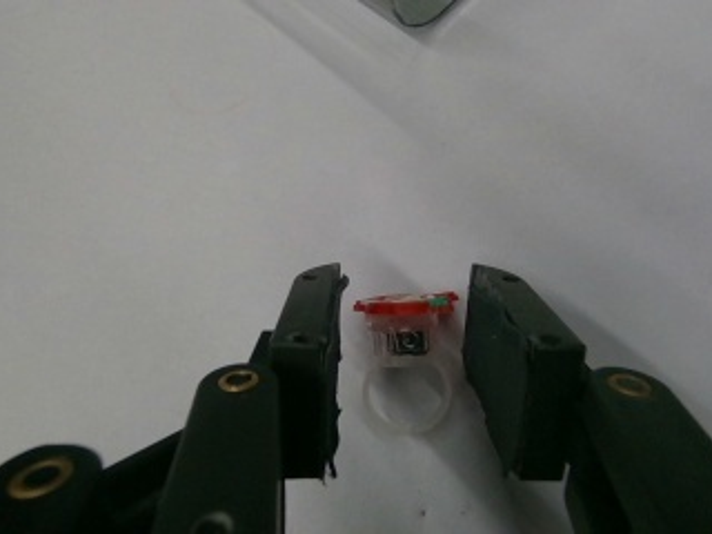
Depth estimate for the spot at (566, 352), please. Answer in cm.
I'd say 6.7 centimetres.

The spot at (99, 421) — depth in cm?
Somewhere near 13.4 centimetres.

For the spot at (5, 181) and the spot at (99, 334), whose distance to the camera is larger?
The spot at (5, 181).

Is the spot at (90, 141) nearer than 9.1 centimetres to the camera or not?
no

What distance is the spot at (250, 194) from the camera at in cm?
14.2 centimetres or so.

